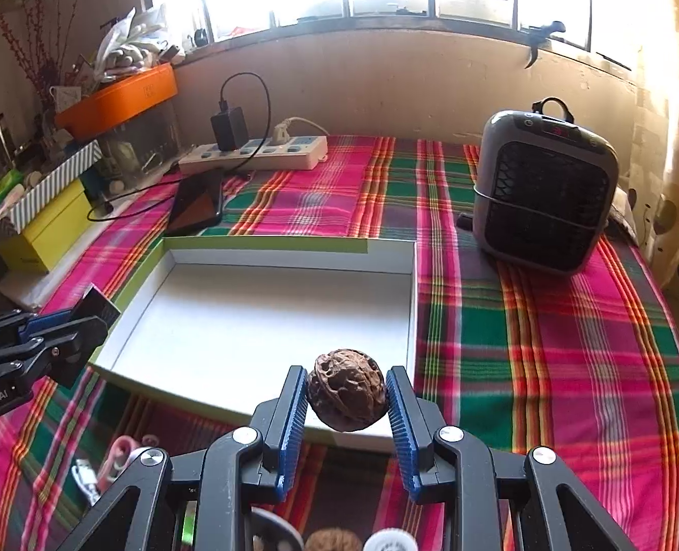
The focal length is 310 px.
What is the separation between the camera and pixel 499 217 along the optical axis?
0.227 meters

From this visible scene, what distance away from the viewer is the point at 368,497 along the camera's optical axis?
139 mm

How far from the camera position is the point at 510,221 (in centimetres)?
22.3

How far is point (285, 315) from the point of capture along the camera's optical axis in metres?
0.236

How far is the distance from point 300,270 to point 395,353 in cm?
11.2

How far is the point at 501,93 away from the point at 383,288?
0.428 meters

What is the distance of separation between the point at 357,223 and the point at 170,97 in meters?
0.513

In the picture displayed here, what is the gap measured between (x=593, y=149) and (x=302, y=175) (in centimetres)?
34.6

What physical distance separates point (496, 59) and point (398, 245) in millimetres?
415

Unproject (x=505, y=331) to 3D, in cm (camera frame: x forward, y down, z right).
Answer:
(20.7, 4.0, 12.3)

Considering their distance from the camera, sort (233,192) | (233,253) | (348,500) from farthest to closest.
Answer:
(233,192)
(233,253)
(348,500)

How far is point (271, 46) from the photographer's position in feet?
1.477

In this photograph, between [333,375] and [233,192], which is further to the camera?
[233,192]

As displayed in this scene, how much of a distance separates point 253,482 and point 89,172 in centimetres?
70.7

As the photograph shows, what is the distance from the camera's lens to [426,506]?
0.130 m

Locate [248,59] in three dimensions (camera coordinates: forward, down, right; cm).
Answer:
(47.3, -41.4, -17.2)

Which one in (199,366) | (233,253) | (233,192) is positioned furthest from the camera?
(233,192)

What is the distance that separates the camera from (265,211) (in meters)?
0.349

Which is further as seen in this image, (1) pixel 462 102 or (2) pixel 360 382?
(1) pixel 462 102

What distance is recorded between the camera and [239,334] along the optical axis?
228mm

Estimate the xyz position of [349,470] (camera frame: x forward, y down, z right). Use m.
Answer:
(0.152, 0.109, 0.005)

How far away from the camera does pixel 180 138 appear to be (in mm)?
586

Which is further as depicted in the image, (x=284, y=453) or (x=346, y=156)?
(x=346, y=156)
